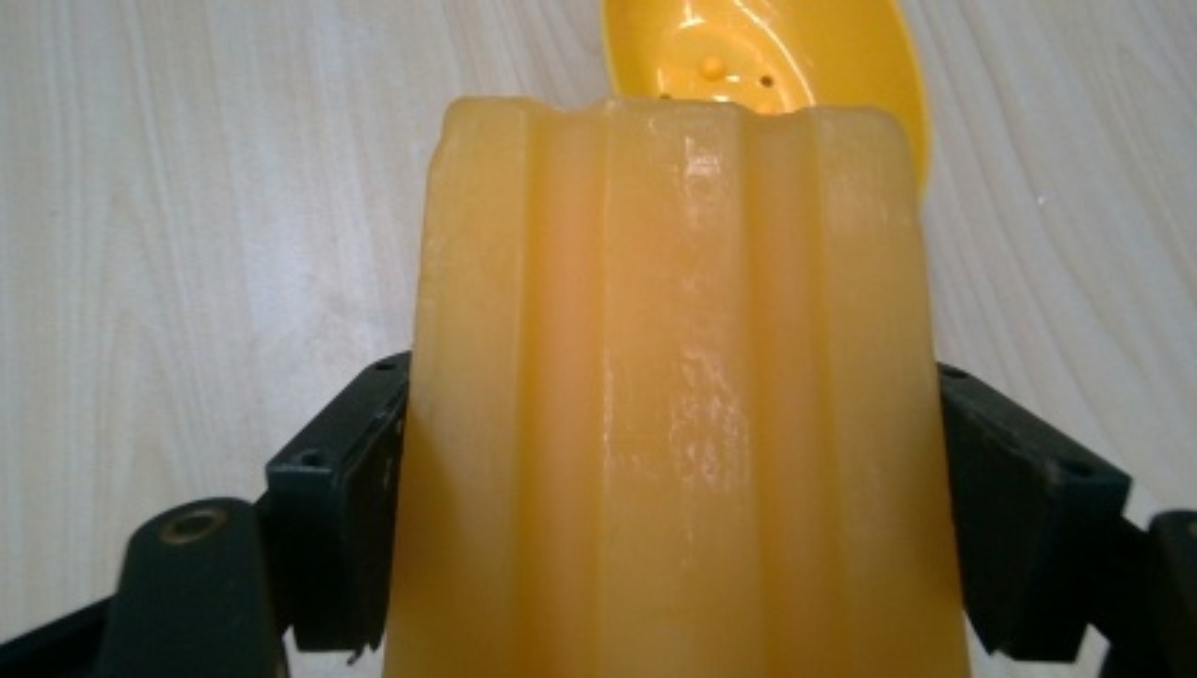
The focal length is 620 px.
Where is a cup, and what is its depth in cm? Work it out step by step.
Location: (851, 57)
Opposite edges: (616, 93), (921, 93)
Size in the image = 921 - 616 = 305 px
Actual size ≈ 9.5 cm
Depth = focal length * actual size / size in the image = 620 * 9.5 / 305 = 19.3 cm
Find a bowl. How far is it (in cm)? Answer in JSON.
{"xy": [769, 66], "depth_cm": 20.8}
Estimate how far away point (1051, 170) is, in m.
0.212
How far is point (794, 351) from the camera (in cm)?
7.7
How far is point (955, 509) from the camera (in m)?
0.075
